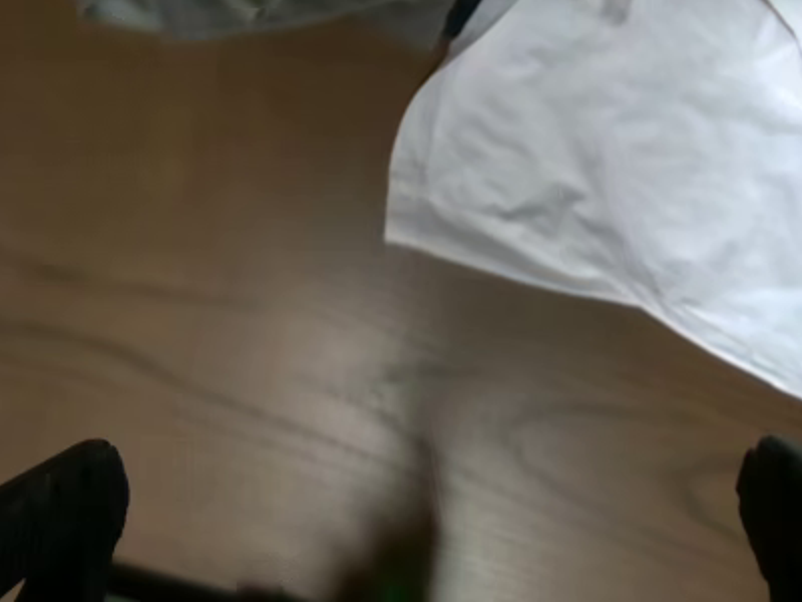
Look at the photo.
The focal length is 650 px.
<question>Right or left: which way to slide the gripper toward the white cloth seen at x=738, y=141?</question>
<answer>The answer is right.</answer>
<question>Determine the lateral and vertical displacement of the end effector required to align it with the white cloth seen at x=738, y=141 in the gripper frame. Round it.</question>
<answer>It's 17 cm right and 4 cm down.</answer>
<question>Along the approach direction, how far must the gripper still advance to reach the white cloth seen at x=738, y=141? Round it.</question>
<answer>About 28 cm, forward only.</answer>
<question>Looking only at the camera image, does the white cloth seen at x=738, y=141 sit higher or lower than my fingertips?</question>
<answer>The white cloth seen at x=738, y=141 is higher in the camera image.</answer>
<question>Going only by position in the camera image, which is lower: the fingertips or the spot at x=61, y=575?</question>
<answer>In the camera image, the spot at x=61, y=575 appears lower than the fingertips.</answer>
